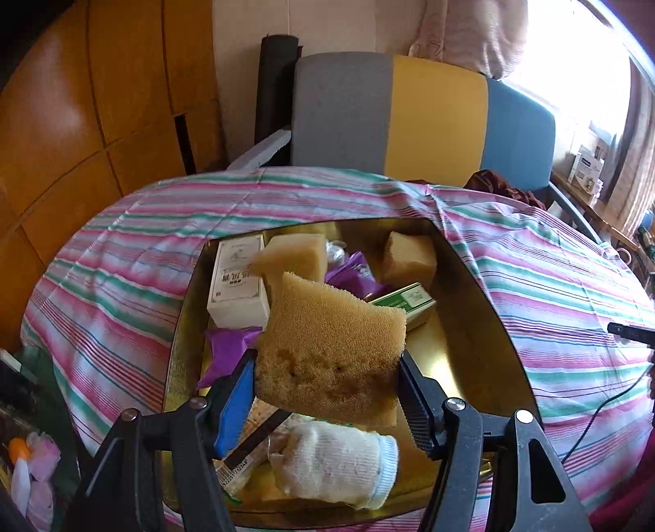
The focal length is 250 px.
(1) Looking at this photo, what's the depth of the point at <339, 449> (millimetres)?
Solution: Around 128 mm.
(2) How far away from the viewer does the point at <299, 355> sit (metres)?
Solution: The depth is 0.11 m.
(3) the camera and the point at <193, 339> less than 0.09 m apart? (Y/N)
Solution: N.
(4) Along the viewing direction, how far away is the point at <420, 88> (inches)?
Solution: Roughly 26 in from the viewpoint.
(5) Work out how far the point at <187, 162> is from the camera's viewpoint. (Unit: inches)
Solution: I'd say 37 in.
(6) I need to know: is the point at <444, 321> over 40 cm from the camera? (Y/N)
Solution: N.
